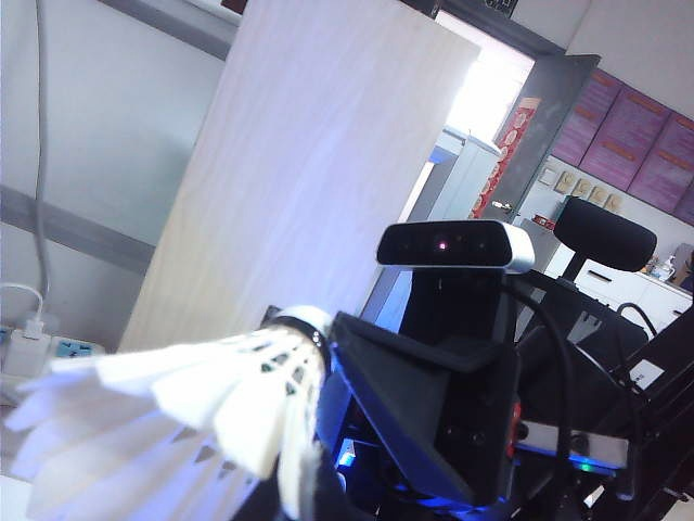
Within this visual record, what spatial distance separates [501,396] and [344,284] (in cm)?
30.8

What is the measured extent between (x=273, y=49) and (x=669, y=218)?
261.5cm

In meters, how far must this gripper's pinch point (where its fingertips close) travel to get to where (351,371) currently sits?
0.058

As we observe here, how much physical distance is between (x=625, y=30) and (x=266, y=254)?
2401 millimetres

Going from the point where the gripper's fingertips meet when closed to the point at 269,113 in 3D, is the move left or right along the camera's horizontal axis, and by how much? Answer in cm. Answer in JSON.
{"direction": "left", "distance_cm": 6.5}

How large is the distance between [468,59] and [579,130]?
7.171 feet

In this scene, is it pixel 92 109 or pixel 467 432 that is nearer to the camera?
pixel 467 432

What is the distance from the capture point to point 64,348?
1.832 feet

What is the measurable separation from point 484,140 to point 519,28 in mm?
2037

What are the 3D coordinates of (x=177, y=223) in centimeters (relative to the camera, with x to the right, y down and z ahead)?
(-16.4, -3.5, 45.1)

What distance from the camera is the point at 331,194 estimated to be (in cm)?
45.3

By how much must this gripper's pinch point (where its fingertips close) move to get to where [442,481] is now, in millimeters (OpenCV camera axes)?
(39, 38, 76)

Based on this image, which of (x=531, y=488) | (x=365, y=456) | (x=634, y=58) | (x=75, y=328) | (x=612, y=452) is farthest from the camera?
(x=634, y=58)

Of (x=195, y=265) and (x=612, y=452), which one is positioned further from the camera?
(x=195, y=265)

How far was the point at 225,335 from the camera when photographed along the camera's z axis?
492 millimetres

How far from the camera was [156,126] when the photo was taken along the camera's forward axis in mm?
560

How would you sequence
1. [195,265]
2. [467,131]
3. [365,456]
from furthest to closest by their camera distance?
1. [467,131]
2. [195,265]
3. [365,456]

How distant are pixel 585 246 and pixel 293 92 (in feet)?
3.421

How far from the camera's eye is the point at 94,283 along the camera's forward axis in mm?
599

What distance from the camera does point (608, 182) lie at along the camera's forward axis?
7.878 feet

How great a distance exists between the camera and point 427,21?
0.407 metres

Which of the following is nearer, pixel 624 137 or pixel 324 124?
pixel 324 124

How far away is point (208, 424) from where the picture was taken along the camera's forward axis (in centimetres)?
8.4

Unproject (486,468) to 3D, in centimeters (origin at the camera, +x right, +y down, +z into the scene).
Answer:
(4.6, 7.4, 17.7)

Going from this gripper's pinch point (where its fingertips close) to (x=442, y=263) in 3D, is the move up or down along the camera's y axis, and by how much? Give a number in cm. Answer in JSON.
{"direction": "up", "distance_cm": 3.7}

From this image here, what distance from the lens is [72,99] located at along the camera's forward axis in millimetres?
546

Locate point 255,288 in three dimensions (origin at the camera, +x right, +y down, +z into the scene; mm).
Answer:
(-99, 26, 480)
